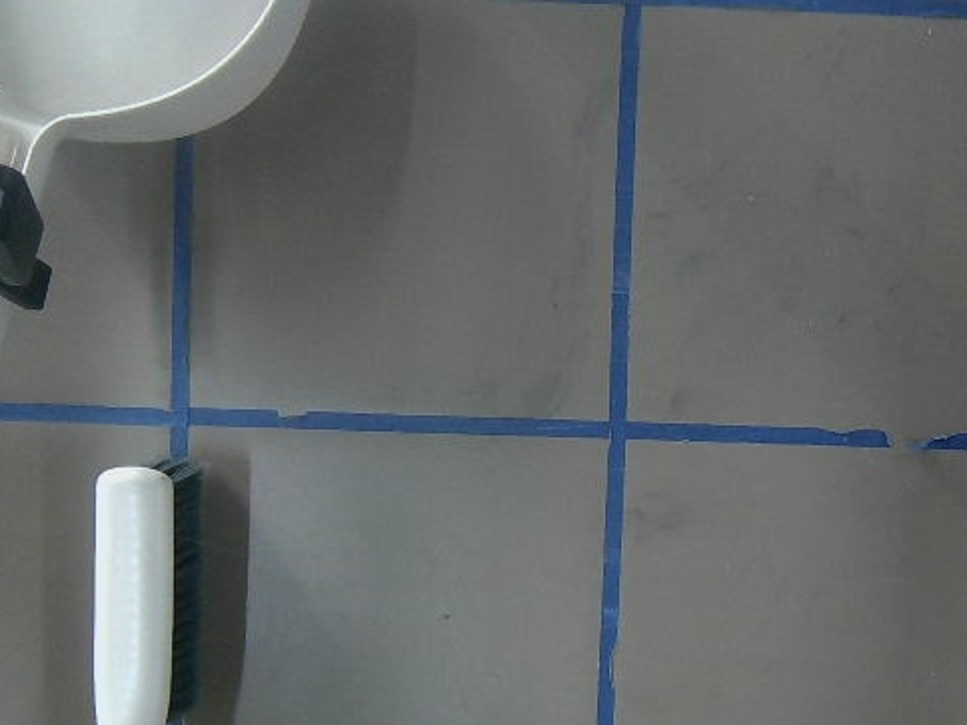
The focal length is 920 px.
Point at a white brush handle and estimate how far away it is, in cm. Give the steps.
Location: (130, 498)
Edges: (95, 712), (163, 715)
Apparent span = √((163 − 95)² + (715 − 712)²) = 68 px
Physical span ≈ 3.3 cm
Depth = focal length × physical span ÷ apparent span = 920 × 3.3 ÷ 68 = 44.6 cm
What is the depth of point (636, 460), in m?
0.52
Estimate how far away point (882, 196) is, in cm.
50.9
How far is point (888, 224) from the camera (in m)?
0.51
